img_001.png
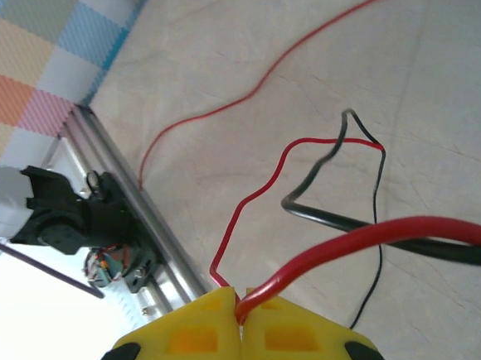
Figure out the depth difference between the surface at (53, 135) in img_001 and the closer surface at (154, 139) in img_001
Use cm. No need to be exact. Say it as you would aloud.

eighteen centimetres

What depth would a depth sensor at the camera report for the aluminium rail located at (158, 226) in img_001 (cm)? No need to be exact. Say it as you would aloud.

forty-three centimetres

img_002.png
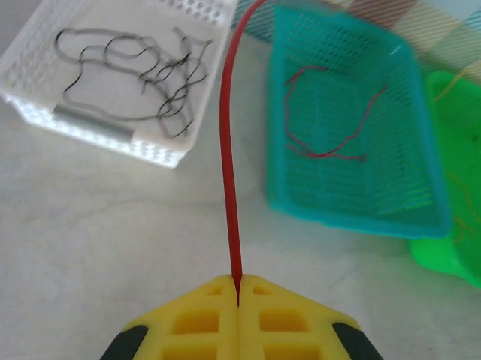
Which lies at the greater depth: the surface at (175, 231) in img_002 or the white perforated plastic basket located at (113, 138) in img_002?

the surface at (175, 231) in img_002

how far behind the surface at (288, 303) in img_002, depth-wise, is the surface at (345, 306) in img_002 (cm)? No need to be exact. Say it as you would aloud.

thirty-four centimetres

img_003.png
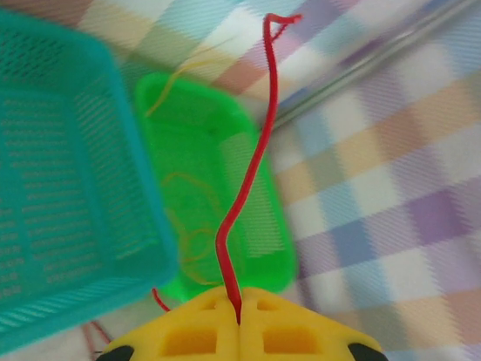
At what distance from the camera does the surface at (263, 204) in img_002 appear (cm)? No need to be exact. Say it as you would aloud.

forty-three centimetres

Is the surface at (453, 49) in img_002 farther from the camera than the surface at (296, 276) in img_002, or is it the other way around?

the surface at (453, 49) in img_002

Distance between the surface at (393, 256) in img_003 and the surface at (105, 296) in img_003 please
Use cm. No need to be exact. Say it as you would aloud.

fifty-five centimetres

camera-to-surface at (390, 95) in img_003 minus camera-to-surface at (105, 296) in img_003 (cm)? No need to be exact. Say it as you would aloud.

thirty-five centimetres

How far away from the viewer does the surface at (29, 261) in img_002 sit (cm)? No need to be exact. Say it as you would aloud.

thirty-one centimetres

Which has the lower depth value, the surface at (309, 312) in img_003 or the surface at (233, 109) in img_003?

the surface at (309, 312) in img_003

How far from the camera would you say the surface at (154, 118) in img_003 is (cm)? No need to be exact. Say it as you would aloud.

sixty-one centimetres

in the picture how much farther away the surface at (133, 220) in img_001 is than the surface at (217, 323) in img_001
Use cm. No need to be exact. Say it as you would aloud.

thirty-eight centimetres

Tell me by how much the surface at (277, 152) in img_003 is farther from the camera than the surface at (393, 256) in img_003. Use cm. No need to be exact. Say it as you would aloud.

twenty centimetres

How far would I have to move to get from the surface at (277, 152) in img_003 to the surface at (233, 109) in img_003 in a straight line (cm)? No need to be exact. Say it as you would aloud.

twenty-five centimetres

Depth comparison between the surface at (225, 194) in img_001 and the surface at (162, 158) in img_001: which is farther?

the surface at (162, 158) in img_001

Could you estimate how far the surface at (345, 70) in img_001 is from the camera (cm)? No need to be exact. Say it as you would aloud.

thirty-two centimetres

